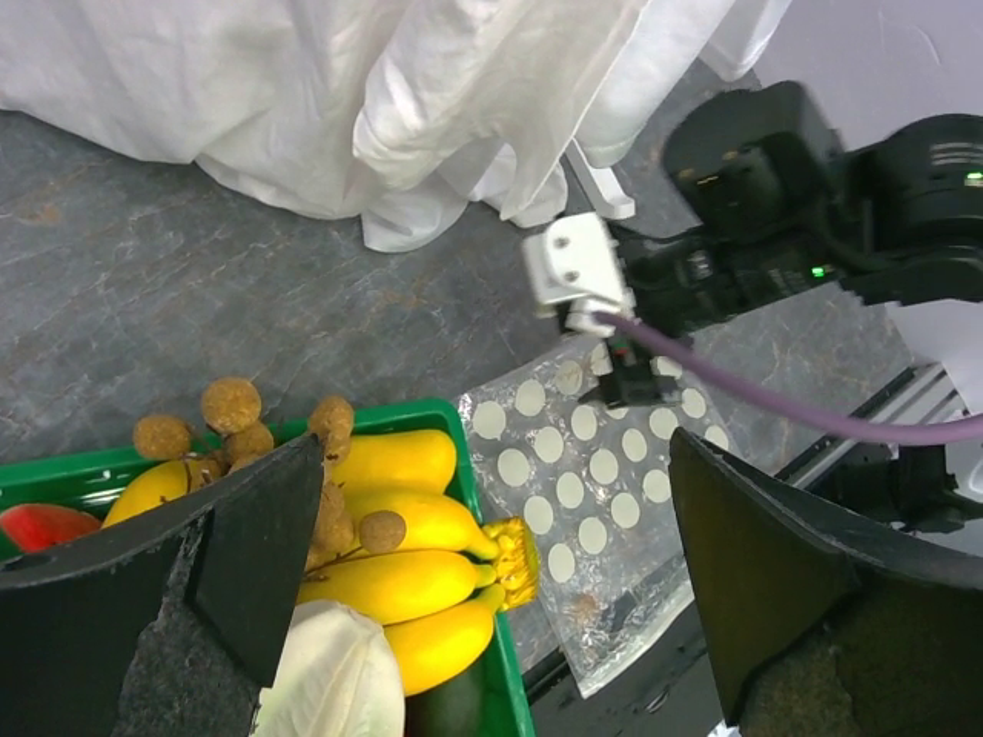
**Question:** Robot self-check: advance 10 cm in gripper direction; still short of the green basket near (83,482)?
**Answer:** no

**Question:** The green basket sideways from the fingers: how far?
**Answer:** left: 22.5 cm

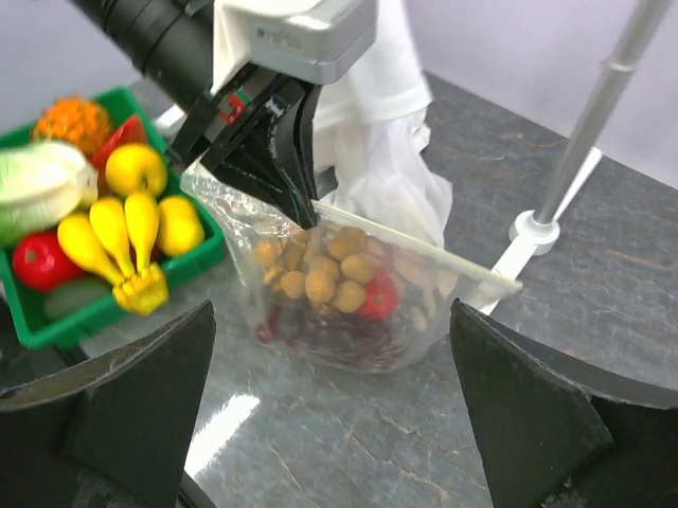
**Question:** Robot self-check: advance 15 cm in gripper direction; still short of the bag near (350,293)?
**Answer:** no

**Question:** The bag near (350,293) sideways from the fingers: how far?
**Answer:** right: 1.3 cm

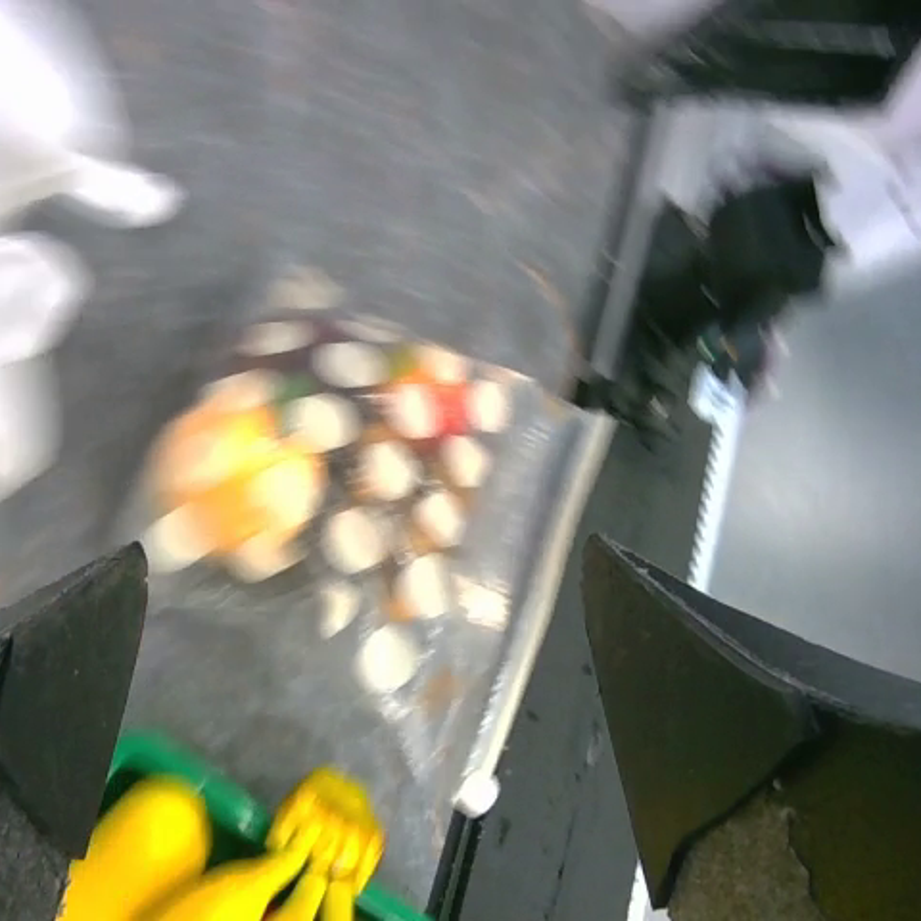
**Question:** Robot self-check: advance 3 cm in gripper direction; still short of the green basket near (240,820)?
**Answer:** no

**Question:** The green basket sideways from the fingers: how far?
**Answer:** left: 6.0 cm

